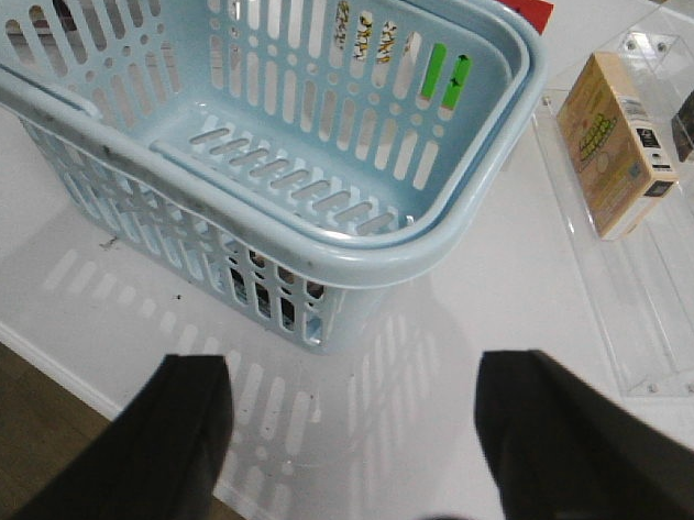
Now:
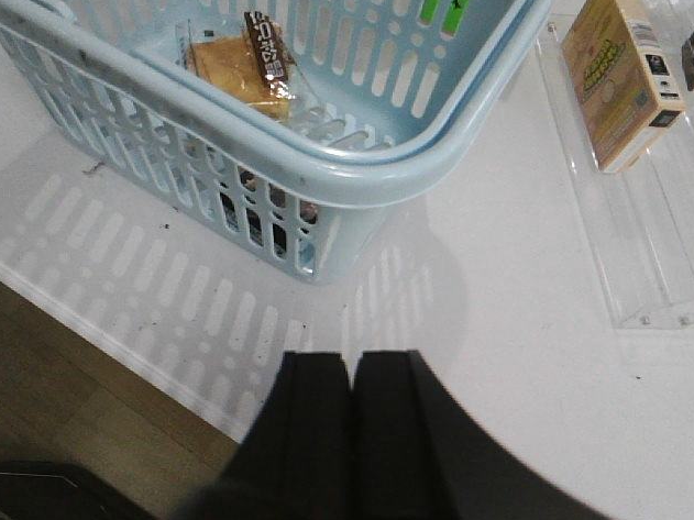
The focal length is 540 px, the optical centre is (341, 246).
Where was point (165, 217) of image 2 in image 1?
[176, 288]
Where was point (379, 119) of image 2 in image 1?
[383, 190]
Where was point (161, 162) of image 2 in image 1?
[174, 239]
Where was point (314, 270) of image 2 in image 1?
[320, 341]
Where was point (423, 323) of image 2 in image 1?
[431, 393]
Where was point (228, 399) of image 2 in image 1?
[235, 474]
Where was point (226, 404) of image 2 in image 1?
[233, 478]
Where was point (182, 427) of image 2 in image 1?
hidden
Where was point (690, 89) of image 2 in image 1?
[681, 160]
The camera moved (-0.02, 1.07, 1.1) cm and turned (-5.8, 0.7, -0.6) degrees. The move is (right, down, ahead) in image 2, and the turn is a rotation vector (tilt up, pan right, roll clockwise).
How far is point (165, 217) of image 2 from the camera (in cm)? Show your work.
In image 1: (176, 288)
Lens distortion: small
Corrected for the turn = (176, 288) rotated by (5.8, -0.7, 0.6) degrees = (169, 232)
Parallax in y = 232 - 217 = 15 px
Pixels from centre = 232 - 246 = -14 px
Depth = (focal length * move down - pixels from centre * move ahead) / parallax = (540 * 1.07 - (-14) * 1.1) / 15 = (577.8 - (-15.4)) / 15 = 593.2 / 15 = 39.5 cm
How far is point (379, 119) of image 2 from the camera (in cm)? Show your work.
In image 1: (383, 190)
Lens distortion: small
Corrected for the turn = (383, 190) rotated by (5.8, -0.7, 0.6) degrees = (378, 134)
Parallax in y = 134 - 119 = 15 px
Pixels from centre = 134 - 246 = -112 px
Depth = (focal length * move down - pixels from centre * move ahead) / parallax = (540 * 1.07 - (-112) * 1.1) / 15 = (577.8 - (-123.2)) / 15 = 701 / 15 = 46.7 cm
